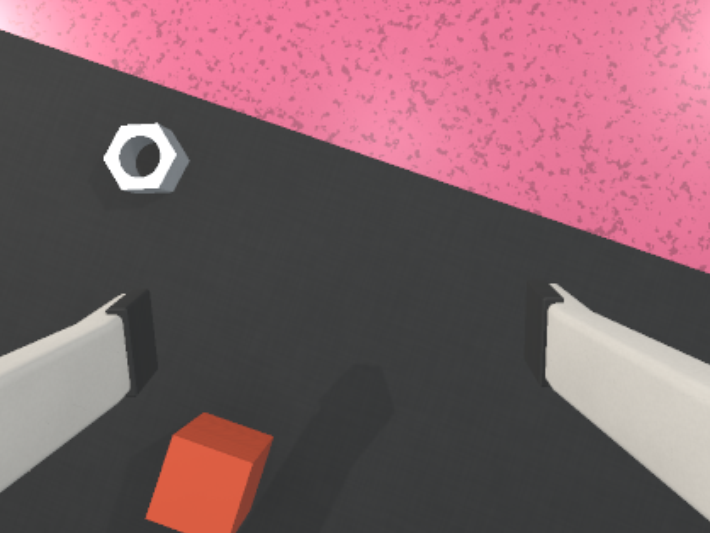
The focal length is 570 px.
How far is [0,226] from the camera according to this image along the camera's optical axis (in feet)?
0.797

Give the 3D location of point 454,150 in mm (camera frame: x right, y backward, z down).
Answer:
(41, -226, -48)

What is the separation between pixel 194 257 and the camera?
235 mm

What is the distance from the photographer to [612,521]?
220mm

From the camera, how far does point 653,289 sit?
217 millimetres

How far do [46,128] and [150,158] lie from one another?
48 millimetres

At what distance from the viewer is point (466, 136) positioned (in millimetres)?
226

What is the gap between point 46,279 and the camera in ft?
0.792

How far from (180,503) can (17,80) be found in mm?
185

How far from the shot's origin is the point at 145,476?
23.8 centimetres

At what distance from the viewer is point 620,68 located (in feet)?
0.719

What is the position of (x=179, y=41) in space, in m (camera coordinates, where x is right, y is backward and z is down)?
(-0.075, -0.237, -0.096)

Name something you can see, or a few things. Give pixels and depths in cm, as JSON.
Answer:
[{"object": "cube", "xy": [209, 479], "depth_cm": 20.4}, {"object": "nut", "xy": [129, 151], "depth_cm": 23.0}]

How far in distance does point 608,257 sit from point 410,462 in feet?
0.365
